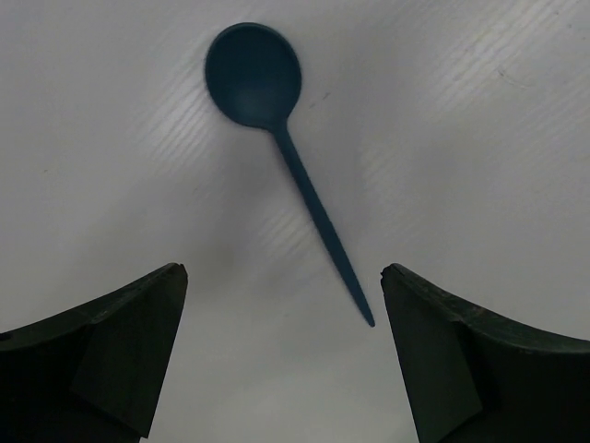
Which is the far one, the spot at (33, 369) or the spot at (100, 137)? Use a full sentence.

Of the spot at (33, 369) and the spot at (100, 137), the more remote from the camera is the spot at (100, 137).

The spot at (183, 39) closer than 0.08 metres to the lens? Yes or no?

no

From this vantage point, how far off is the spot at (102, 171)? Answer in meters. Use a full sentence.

The range from the camera to the spot at (102, 171) is 0.186 metres.

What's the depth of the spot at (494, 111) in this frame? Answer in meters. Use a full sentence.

Along the camera's viewing axis, the spot at (494, 111) is 0.174 metres out.

